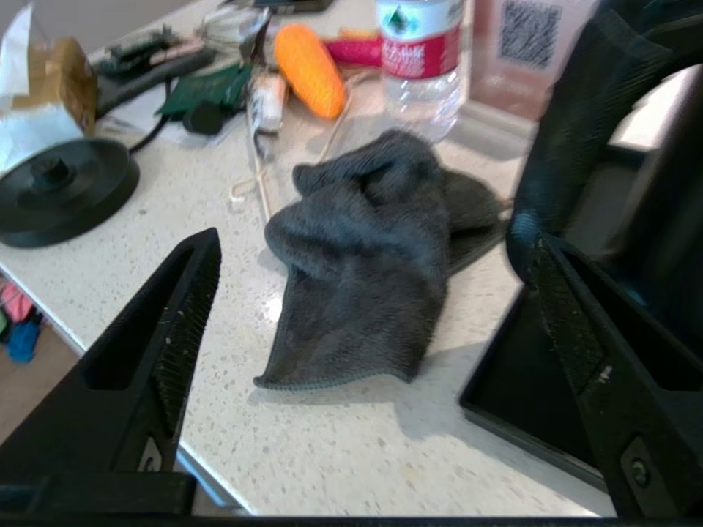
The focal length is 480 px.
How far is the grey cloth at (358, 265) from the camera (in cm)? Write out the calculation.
Physical span ≈ 17.7 cm
Endpoints: (290, 389), (427, 142)
Span in pixels = √((427 − 290)² + (389 − 142)²) = 282 px
Depth = focal length × physical span / span in pixels = 480 × 17.7 / 282 = 30.1 cm
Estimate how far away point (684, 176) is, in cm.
17.8
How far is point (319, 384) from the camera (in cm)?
25.7
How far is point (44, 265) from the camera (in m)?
0.374
